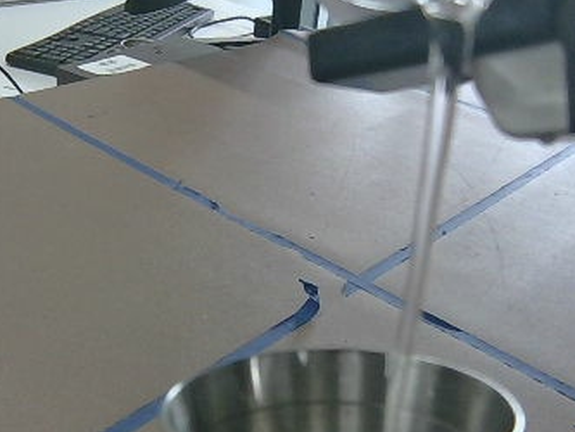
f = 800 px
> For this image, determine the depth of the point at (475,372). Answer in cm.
46.7cm
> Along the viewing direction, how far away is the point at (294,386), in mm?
210mm
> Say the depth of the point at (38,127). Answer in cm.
69.4cm
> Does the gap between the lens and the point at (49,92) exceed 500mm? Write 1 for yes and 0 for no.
1
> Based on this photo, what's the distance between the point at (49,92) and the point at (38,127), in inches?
3.2in
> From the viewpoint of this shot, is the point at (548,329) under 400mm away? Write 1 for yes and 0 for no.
0
